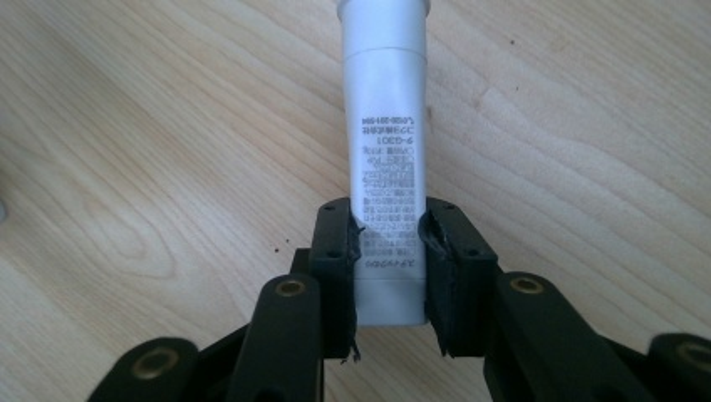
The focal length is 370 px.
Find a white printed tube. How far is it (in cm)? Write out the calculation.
Pixel: (383, 22)
Opposite edges: (351, 162), (423, 162)
Size in the image = 423 - 351 = 72 px
True size: about 1.5 cm
Distance from the camera = focal length * true size / size in the image = 370 * 1.5 / 72 = 7.7 cm
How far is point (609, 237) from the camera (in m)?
0.123
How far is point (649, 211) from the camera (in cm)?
12.3
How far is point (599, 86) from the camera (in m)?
0.129
